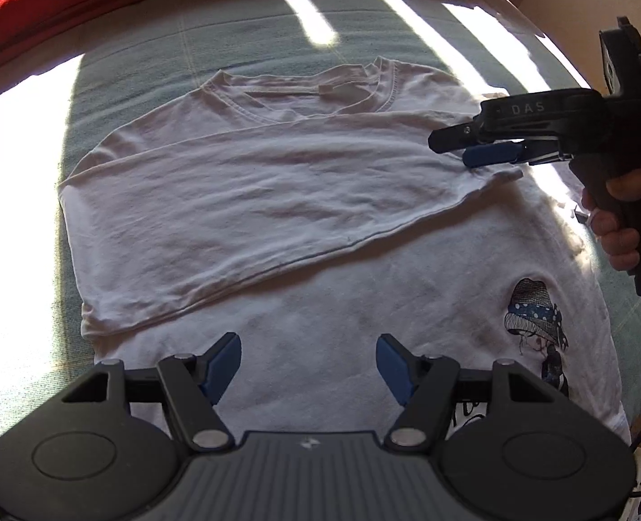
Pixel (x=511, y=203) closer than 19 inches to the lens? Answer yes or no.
Yes
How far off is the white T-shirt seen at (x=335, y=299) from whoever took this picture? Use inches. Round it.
Roughly 9 inches
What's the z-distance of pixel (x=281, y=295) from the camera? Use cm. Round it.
Roughly 22 centimetres
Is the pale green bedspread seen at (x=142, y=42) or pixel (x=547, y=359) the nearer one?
Pixel (x=547, y=359)
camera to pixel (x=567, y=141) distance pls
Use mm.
Roughly 162 millimetres
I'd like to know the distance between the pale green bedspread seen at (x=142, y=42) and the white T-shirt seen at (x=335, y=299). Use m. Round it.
Roughly 0.38 metres
